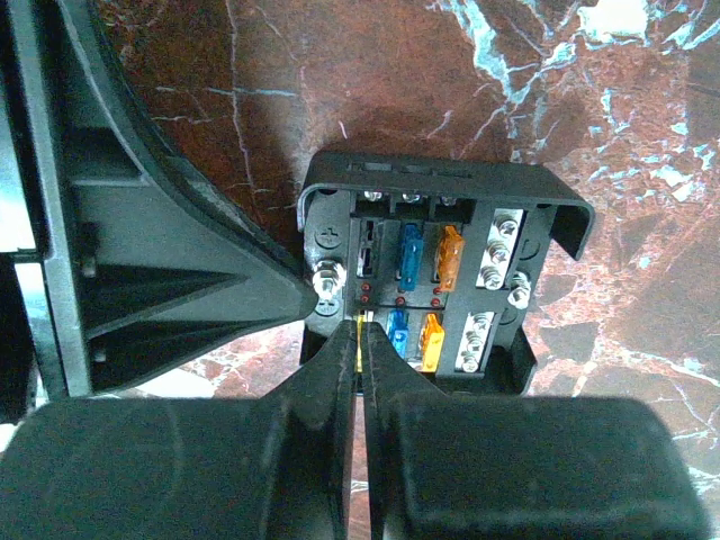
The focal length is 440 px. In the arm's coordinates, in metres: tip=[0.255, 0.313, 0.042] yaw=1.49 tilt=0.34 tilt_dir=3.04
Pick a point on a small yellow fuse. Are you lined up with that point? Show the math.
Small yellow fuse: at (358, 339)
Going straight down, the gripper lands at: (346, 312)
Error right in the image ≈ 0.005 m
Error up in the image ≈ 0.011 m (measured parallel to the ground, though from here the point appears below the landing spot)
Image right, in the arm's axes = (cos(yaw), sin(yaw)) = (cos(1.49), sin(1.49)) = (0.081, 0.997)
Image up, in the arm's axes = (-sin(yaw), cos(yaw)) = (-0.997, 0.081)
Move = error right × image right + error up × image up = 0.005 × (0.081, 0.997) + 0.011 × (-0.997, 0.081) = (-0.011, 0.006) m
New position = tip + move = (0.255, 0.313) + (-0.011, 0.006) = (0.244, 0.319) m
Length of the move = √((-0.011)² + 0.006²) = 0.013 m
Lined up (within 0.02 m)? 0.013 < 0.02, so yes
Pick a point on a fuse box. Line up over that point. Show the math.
Fuse box: at (433, 276)
Going straight down, the gripper lands at: (346, 312)
Error right in the image ≈ 0.030 m
Error up in the image ≈ 0.015 m
Image right, in the arm's axes = (cos(yaw), sin(yaw)) = (cos(1.49), sin(1.49)) = (0.081, 0.997)
Image up, in the arm's axes = (-sin(yaw), cos(yaw)) = (-0.997, 0.081)
Move = error right × image right + error up × image up = 0.030 × (0.081, 0.997) + 0.015 × (-0.997, 0.081) = (-0.013, 0.031) m
New position = tip + move = (0.255, 0.313) + (-0.013, 0.031) = (0.242, 0.344) m
Length of the move = √((-0.013)² + 0.031²) = 0.034 m
Lined up before the move (within 0.02 m)? 0.034 ≥ 0.02, so no
